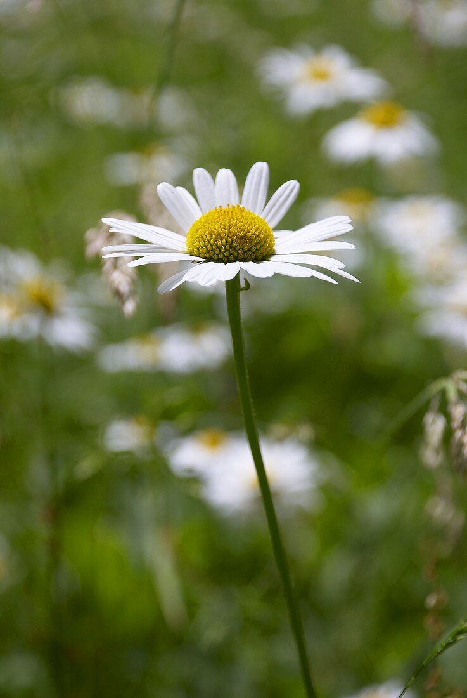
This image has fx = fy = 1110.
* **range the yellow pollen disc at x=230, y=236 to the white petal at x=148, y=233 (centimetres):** 1.6
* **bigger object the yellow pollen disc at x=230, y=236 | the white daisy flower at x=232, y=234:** white daisy flower
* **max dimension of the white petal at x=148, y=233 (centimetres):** 1.7
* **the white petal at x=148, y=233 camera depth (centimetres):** 21.6
